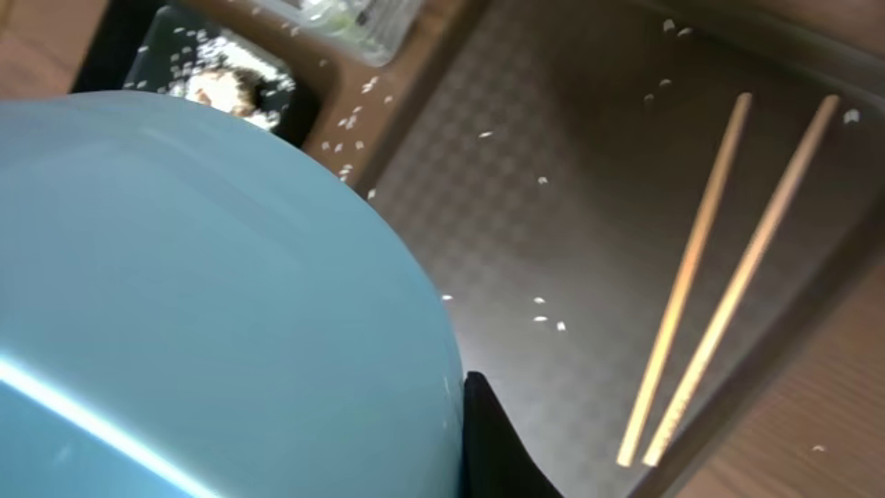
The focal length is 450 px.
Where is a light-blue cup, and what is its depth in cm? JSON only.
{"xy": [231, 364], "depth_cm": 5.9}
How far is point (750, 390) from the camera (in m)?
0.260
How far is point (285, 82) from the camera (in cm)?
40.3
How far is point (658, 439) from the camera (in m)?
0.275
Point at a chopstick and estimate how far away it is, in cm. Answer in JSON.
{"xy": [799, 159], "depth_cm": 25.8}
